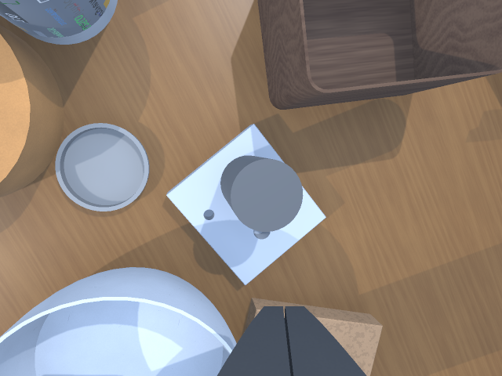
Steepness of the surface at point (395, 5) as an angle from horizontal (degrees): 0°
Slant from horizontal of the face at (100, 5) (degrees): 90°
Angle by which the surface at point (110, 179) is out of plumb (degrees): 90°
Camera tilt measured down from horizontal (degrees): 78°
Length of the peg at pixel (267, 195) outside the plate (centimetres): 5.9 cm
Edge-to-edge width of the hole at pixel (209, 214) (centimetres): 0.7 cm
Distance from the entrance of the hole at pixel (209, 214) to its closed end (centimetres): 1.1 cm
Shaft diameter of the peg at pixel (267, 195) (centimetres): 3.6 cm
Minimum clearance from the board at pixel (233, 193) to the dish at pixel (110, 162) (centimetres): 1.5 cm
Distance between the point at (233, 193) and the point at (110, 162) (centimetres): 10.3 cm
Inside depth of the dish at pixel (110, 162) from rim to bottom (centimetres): 0.6 cm
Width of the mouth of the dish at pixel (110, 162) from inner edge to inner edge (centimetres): 5.0 cm
